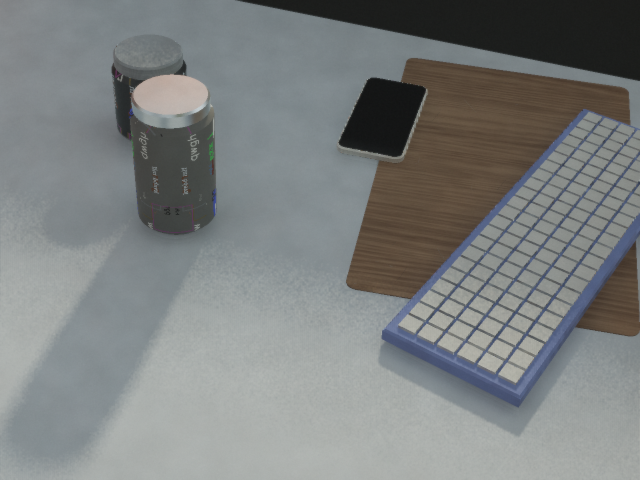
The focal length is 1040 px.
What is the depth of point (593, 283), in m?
0.940
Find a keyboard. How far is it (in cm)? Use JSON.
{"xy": [530, 263], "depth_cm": 95.3}
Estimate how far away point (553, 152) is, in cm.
109.1
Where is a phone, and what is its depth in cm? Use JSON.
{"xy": [382, 120], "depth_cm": 113.8}
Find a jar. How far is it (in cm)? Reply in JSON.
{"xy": [174, 154], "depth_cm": 92.3}
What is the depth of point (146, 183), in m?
0.953
